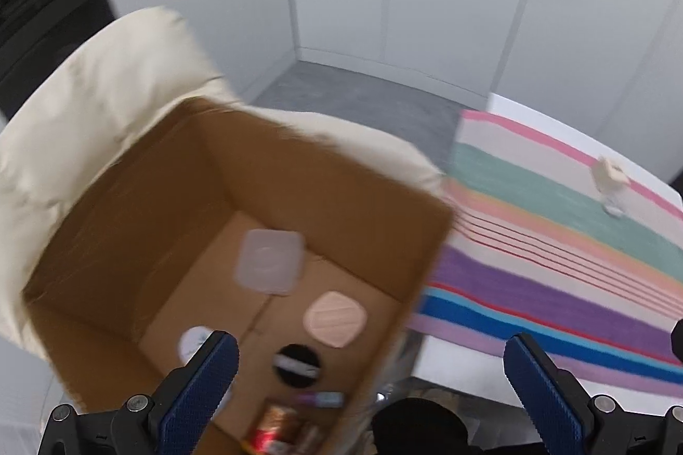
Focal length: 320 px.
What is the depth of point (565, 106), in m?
0.977
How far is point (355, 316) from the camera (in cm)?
37.5
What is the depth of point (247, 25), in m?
0.913
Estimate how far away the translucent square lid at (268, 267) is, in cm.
40.4
